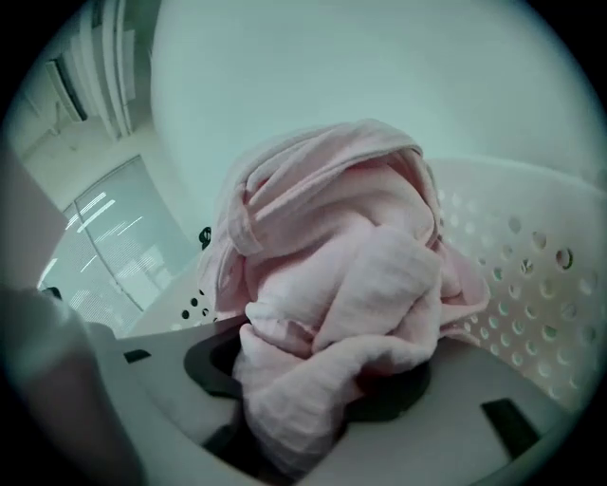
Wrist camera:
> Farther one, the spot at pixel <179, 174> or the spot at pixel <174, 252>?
the spot at pixel <174, 252>
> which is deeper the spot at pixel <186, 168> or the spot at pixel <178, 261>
the spot at pixel <178, 261>
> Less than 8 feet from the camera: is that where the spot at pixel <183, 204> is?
yes
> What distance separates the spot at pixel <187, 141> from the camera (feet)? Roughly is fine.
about 2 feet
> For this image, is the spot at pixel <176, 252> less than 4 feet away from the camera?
no
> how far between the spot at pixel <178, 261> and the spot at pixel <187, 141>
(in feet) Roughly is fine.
about 5 feet
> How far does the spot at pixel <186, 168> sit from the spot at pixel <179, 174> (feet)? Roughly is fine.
about 1 foot
